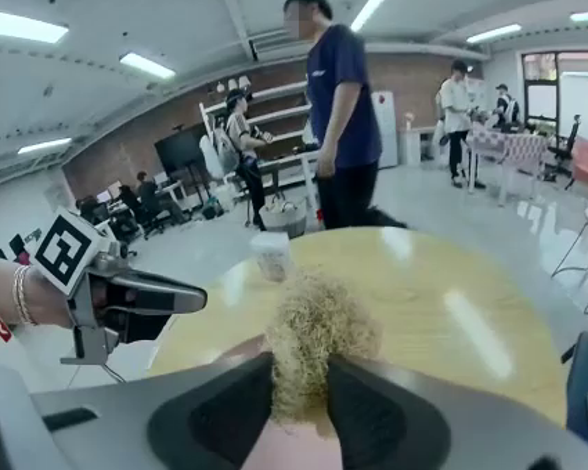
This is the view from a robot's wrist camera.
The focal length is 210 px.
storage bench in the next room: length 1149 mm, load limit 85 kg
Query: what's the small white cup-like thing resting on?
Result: It's on the round, light wood-coloured table.
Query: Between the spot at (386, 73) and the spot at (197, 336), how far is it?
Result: roughly 18.0 ft
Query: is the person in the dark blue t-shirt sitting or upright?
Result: Upright, on their feet
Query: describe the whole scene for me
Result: A gripper holds a frizzy yellowish clump over a round wood-coloured table, with a second gripper carrying a black-and-white marker at the left. Behind it is a bright open workspace with ceiling lights, shelving, desks and a brick-coloured wall. Several people are standing or sitting around, including one in a dark blue t-shirt close to the table.
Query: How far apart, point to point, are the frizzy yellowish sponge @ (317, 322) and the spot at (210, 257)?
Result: roughly 8.1 ft
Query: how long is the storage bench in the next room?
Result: The storage bench is 1149 mm long.
